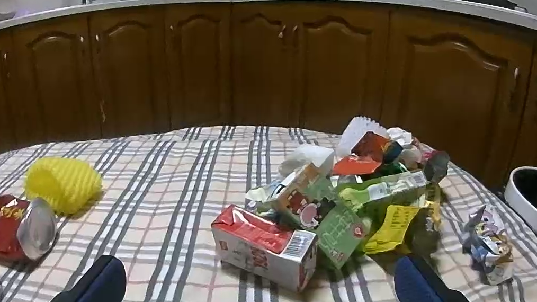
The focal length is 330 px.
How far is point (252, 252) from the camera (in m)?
0.256
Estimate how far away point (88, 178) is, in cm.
36.4
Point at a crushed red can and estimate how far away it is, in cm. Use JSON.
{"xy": [15, 230], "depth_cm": 25.3}
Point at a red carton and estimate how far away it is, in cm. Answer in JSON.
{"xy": [253, 244], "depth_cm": 25.2}
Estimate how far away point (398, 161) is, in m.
0.363
